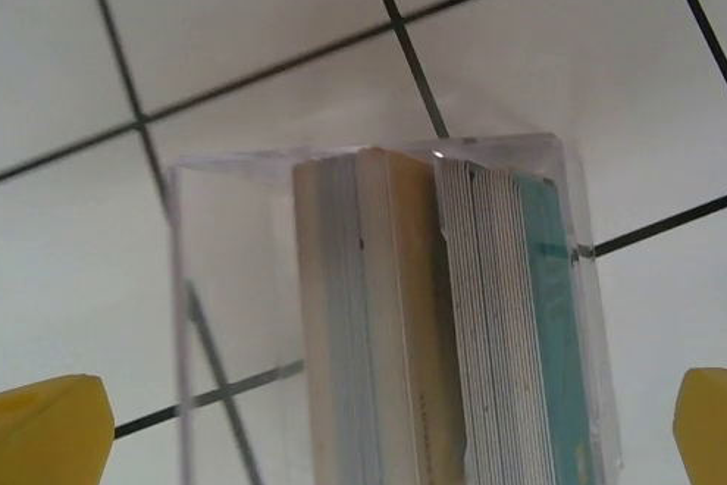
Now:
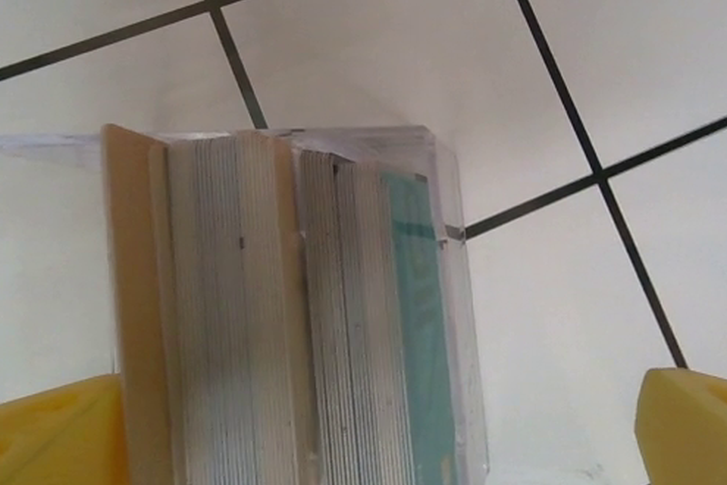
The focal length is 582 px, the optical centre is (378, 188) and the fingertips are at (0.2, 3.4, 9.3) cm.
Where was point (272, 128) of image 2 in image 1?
[452, 137]
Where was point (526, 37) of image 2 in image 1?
[700, 44]
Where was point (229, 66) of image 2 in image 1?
[414, 81]
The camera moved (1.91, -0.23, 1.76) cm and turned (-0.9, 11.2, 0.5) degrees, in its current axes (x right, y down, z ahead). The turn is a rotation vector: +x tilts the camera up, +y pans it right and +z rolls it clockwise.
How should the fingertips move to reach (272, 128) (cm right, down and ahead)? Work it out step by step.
In image 1: (452, 137)
Lens distortion: small
Corrected for the turn = (452, 137) rotated by (0.9, -11.2, -0.5) degrees = (337, 128)
Disparity in x = 337 - 272 = 65 px
Pixels from centre = 337 - 378 = -41 px
Depth = (focal length * move right - pixels from centre * move ahead) / disparity = (582 * 1.91 - (-41) * 1.76) / 65 = (1111.62 - (-72.16)) / 65 = 1183.78 / 65 = 18.2 cm
Right of the camera = (x - centre x) * depth / focal length = (272 - 378) * 18.2 / 582 = -3.3 cm
Down from the camera = (y - centre y) * depth / focal length = (128 - 188) * 18.2 / 582 = -1.9 cm
Offset = (right, down, depth) - fingertips = (-3.3, -1.9, 18.2) - (0.2, 3.4, 9.3) = (-3.5, -5.3, 8.9) cm
Between the fingers? no
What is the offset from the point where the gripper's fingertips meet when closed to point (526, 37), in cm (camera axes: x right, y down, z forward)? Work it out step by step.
In image 1: (700, 44)
Lens distortion: small
Corrected for the turn = (700, 44) rotated by (0.9, -11.2, -0.5) degrees = (564, 44)
Disparity in x = 564 - 526 = 38 px
Pixels from centre = 564 - 378 = 186 px
Depth = (focal length * move right - pixels from centre * move ahead) / disparity = (582 * 1.91 - 186 * 1.76) / 38 = (1111.62 - 327.36) / 38 = 784.26 / 38 = 20.6 cm
Right of the camera = (x - centre x) * depth / focal length = (526 - 378) * 20.6 / 582 = 5.2 cm
Down from the camera = (y - centre y) * depth / focal length = (37 - 188) * 20.6 / 582 = -5.3 cm
Offset = (right, down, depth) - fingertips = (5.2, -5.3, 20.6) - (0.2, 3.4, 9.3) = (5.0, -8.7, 11.3) cm
Between the fingers? no
